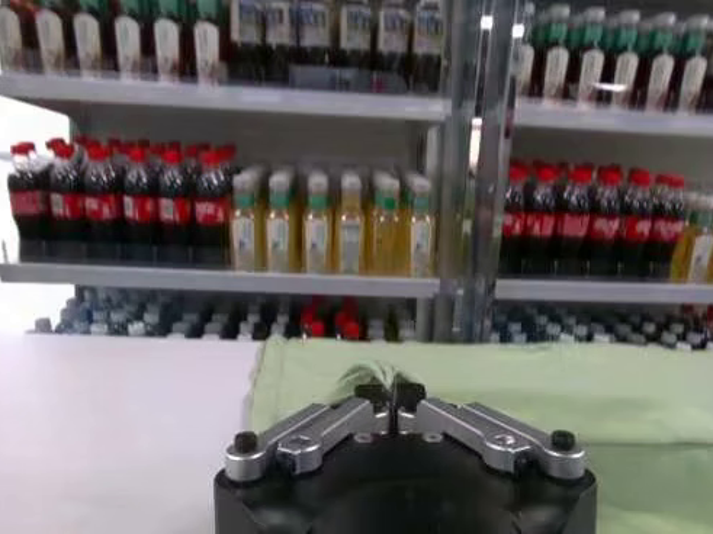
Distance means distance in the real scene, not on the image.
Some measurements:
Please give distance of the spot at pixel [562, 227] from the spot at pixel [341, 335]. 52.4 centimetres
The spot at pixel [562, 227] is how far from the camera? 101.2 centimetres
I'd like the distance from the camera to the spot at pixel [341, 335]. 103.9 centimetres
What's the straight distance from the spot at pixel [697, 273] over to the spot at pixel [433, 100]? 69.9 centimetres
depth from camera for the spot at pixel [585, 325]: 120.5 centimetres
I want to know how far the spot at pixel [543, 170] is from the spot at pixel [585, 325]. 44.3 centimetres
